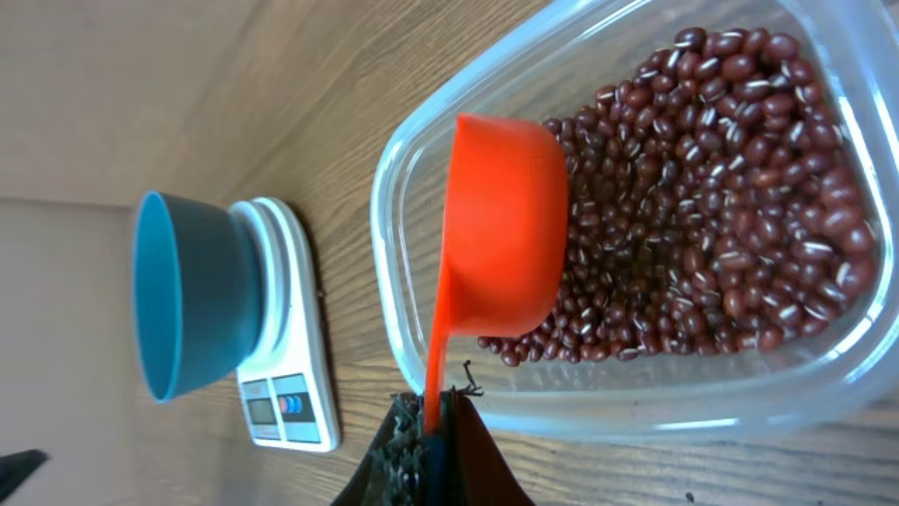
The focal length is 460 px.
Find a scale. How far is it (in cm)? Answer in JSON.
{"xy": [283, 373], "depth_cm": 37.5}
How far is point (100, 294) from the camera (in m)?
0.940
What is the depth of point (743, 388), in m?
0.100
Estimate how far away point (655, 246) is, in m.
0.156
